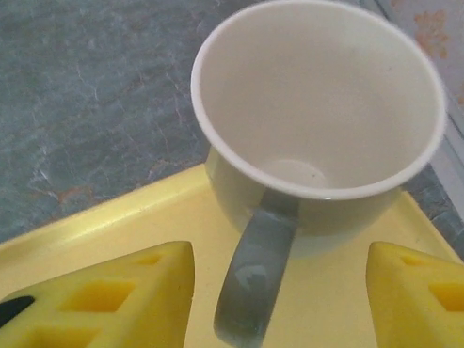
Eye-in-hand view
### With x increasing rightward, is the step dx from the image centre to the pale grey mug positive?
yes

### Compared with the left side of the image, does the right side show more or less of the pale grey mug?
more

